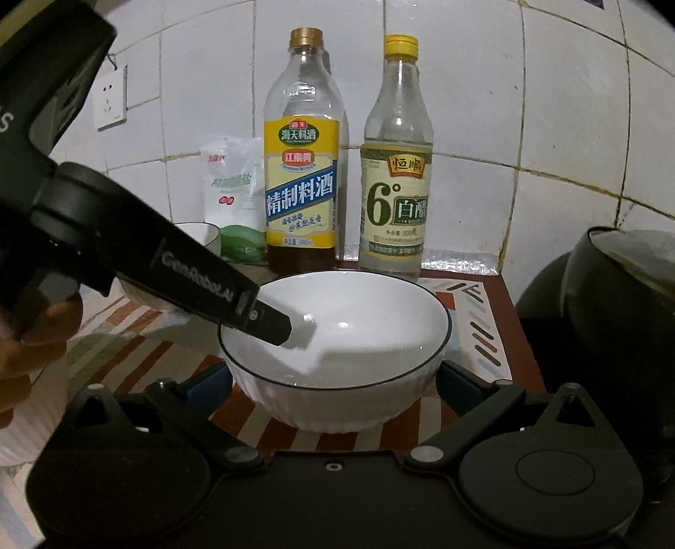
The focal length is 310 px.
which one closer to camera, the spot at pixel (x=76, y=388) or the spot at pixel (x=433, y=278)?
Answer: the spot at pixel (x=76, y=388)
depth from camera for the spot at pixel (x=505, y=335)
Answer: 0.238 m
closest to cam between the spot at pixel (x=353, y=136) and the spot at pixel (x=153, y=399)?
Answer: the spot at pixel (x=153, y=399)
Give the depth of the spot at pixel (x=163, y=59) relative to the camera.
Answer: 0.304 m
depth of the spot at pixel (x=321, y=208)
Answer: 0.297 m
